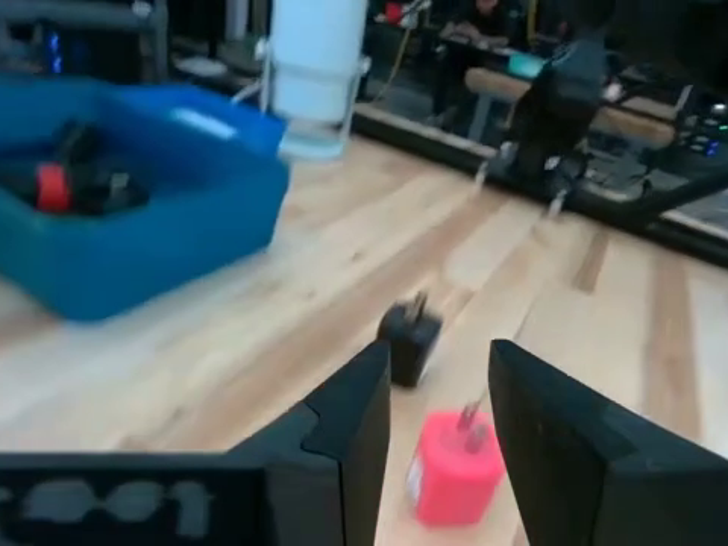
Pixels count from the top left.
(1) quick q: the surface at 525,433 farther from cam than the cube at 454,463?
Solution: nope
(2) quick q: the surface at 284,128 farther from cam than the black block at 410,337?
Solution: yep
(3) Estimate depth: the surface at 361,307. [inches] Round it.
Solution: about 15 in
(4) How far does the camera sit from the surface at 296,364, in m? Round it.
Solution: about 0.30 m
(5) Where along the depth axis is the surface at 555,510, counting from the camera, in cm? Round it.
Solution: about 7 cm
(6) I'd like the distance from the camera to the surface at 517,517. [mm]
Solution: about 238 mm
